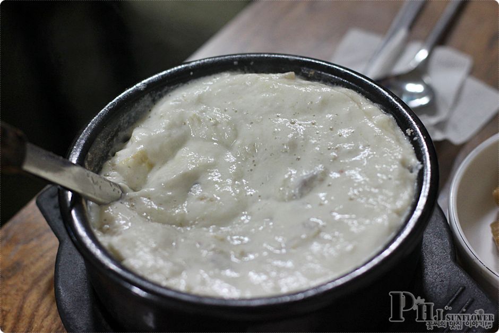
<question>Give me a length estimate for the food on white dish seen at (255, 187).</question>
<answer>6.1 inches, roughly.</answer>
<question>Give me the range from the camera to the food on white dish seen at (255, 187).</question>
<answer>I'd say 14.8 inches.</answer>
